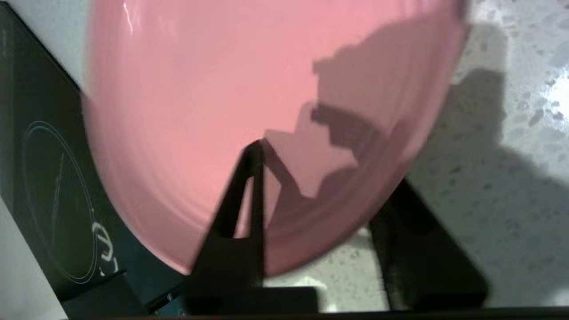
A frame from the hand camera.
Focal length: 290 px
Would you say pixel (190,36) is behind the speckled countertop at (489,200), depth-wise, from the camera's view? Reply YES or NO.
YES
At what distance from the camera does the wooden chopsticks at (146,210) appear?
not in frame
Locate the pink bowl and estimate the distance from the camera (centimetres).
(200,111), 16.3 cm
Can you tell me whether pixel (121,298) or pixel (517,255) is closer to the camera?
pixel (517,255)
